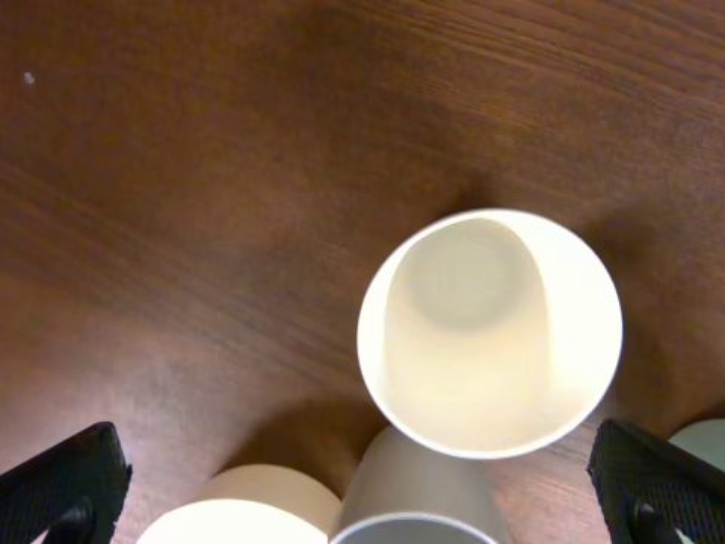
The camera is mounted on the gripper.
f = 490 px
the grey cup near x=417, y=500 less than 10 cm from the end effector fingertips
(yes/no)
Yes
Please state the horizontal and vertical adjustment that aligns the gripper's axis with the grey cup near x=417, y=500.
Right 0.02 m, down 0.07 m
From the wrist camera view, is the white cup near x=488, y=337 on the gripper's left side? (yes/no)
No
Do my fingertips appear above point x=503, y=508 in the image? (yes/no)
Yes
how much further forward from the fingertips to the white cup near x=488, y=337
~0.11 m
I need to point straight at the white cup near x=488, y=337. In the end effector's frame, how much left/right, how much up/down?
Right 0.06 m, down 0.05 m
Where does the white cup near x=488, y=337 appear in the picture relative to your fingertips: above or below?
Above
